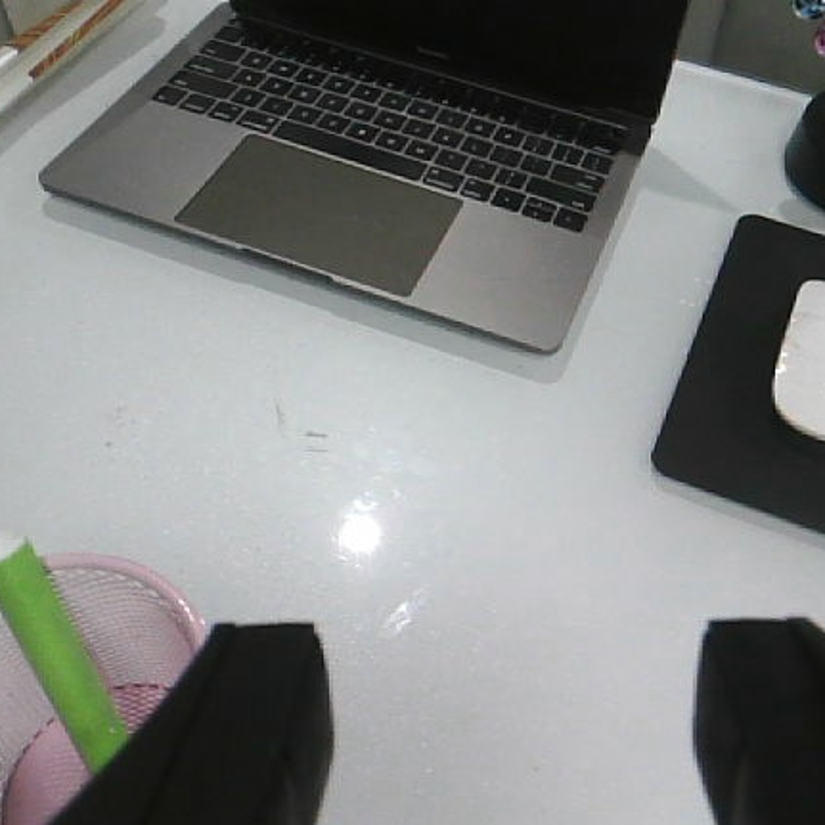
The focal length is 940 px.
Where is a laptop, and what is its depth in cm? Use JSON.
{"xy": [433, 154], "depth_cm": 55.9}
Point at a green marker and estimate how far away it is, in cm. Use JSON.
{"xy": [4, 556], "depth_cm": 26.6}
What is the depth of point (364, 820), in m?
0.347
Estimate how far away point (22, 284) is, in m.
0.484
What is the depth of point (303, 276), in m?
0.504
